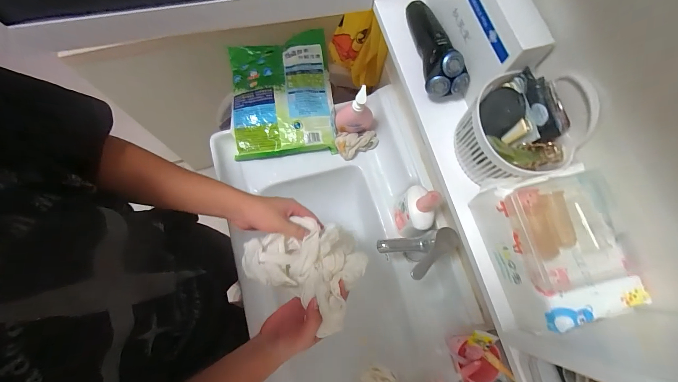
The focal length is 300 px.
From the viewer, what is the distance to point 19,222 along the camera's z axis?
0.795 ft

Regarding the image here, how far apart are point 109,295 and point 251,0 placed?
40.7 centimetres

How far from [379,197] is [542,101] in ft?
1.594

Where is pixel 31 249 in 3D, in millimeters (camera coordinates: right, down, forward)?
(-251, 48, 247)

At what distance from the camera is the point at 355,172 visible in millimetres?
767

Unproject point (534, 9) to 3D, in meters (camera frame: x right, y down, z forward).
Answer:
(0.209, -0.194, 0.325)

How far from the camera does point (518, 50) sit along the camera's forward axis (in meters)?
0.322

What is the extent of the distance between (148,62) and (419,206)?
29.94 inches

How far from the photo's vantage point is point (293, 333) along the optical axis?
433 millimetres

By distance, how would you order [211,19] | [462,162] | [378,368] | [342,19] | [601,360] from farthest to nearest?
[342,19]
[378,368]
[211,19]
[462,162]
[601,360]

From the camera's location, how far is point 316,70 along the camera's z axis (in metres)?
0.763

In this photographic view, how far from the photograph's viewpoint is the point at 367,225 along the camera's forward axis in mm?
829

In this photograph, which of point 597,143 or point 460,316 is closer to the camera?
point 597,143

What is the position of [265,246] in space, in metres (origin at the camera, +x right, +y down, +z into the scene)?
(-0.118, 0.088, 0.485)

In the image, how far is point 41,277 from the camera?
0.823 ft

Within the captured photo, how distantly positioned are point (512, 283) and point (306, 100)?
1.937 feet

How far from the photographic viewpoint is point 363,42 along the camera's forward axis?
74.3cm

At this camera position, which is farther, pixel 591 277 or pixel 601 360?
pixel 591 277

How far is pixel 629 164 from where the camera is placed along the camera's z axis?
307mm

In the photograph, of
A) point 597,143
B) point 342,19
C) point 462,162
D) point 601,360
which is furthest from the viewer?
point 342,19

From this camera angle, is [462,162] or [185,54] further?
[185,54]

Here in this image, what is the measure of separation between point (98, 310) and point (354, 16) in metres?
0.747

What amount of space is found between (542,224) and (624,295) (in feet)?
0.307
